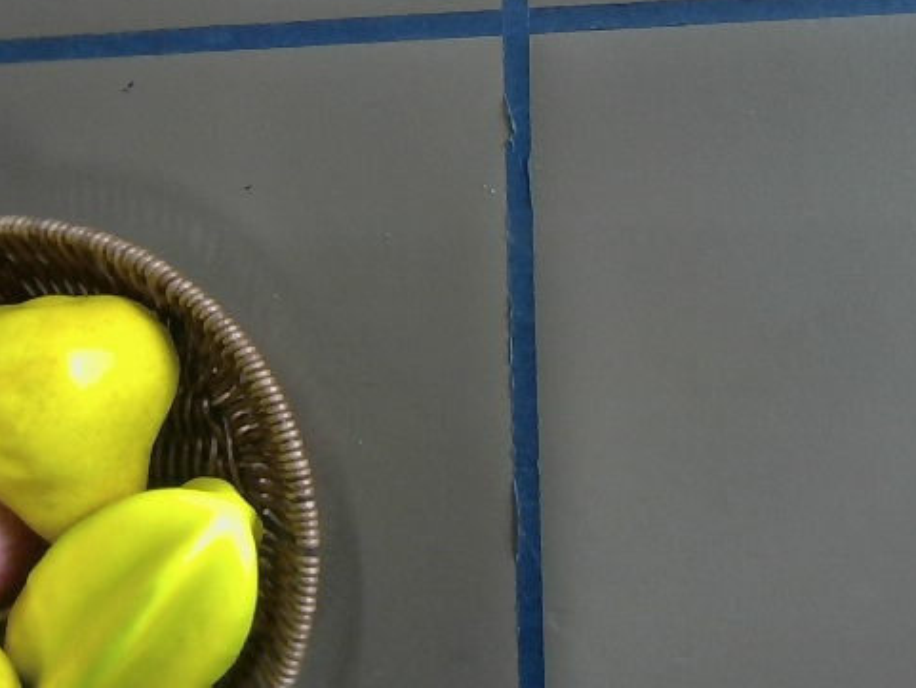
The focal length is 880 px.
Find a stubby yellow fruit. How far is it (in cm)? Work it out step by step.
Location: (69, 374)
Opposite edges: (72, 296), (72, 523)
Apparent span = 523 - 296 = 227 px
Physical span: about 7.6 cm
Depth = focal length * physical span / apparent span = 880 * 7.6 / 227 = 29.5 cm
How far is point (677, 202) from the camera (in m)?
0.33
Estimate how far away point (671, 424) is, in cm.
33.3
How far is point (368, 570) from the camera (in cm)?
34.3
